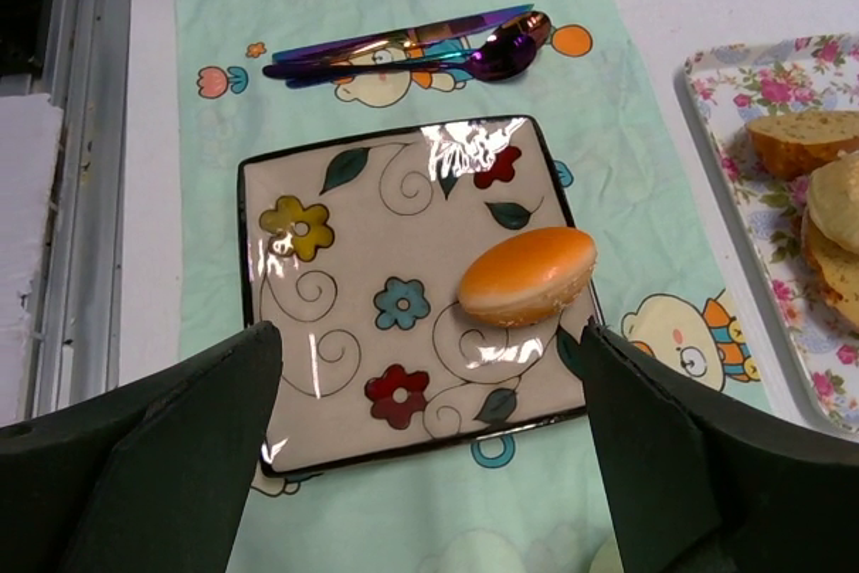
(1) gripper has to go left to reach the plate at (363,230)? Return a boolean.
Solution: true
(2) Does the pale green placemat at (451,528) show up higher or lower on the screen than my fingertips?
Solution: lower
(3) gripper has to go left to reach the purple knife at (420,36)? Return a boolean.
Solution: true
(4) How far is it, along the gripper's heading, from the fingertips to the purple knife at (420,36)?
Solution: about 350 mm
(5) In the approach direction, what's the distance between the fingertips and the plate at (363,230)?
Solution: about 175 mm
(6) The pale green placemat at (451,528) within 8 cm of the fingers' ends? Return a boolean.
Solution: false
